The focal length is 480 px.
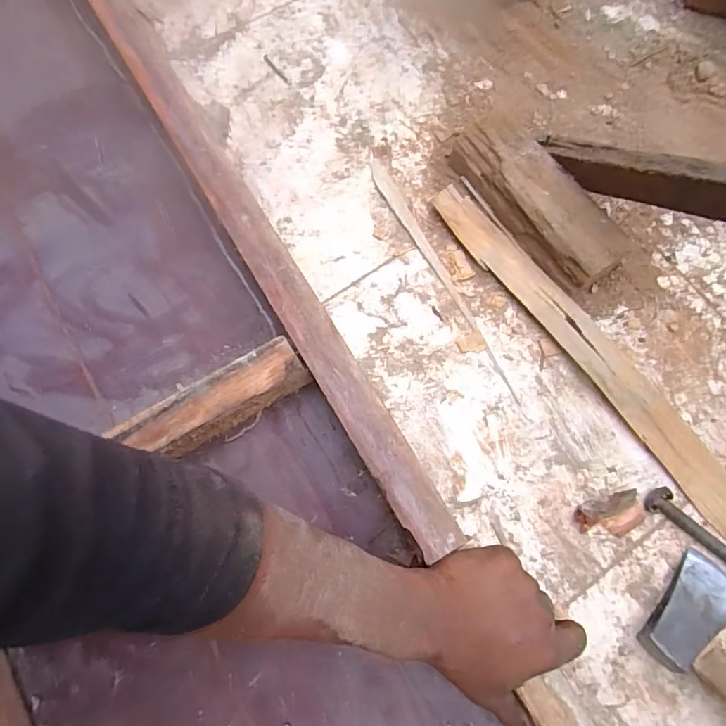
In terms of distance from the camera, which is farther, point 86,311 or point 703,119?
point 703,119

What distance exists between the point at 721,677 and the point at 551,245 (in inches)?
17.20

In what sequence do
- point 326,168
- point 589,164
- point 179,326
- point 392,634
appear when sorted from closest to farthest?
point 392,634, point 179,326, point 589,164, point 326,168

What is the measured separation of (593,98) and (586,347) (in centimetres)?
35.4

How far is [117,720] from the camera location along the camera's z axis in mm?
393

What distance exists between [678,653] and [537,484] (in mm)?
180

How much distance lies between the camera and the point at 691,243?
0.58 meters

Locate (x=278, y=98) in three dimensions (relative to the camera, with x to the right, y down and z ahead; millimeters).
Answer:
(-109, -342, 623)

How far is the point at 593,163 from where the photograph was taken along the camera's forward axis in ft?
1.75

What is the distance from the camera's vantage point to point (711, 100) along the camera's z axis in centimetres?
63.2

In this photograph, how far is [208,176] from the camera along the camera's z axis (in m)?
0.45

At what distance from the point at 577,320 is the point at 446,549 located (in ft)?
1.03

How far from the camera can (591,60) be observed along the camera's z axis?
2.140 feet

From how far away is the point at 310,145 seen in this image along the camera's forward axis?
0.61 metres

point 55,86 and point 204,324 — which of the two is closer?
point 204,324

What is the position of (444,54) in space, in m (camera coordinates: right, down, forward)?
(0.108, -0.412, 0.644)

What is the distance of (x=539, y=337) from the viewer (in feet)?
1.79

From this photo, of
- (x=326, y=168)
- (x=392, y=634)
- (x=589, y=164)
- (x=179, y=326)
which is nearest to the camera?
(x=392, y=634)

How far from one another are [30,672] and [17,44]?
670 millimetres

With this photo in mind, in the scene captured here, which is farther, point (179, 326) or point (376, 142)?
point (376, 142)

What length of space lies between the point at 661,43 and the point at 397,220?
454mm

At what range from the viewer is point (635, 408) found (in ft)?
1.71

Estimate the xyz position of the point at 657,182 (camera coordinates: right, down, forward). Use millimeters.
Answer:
(317, -195, 520)
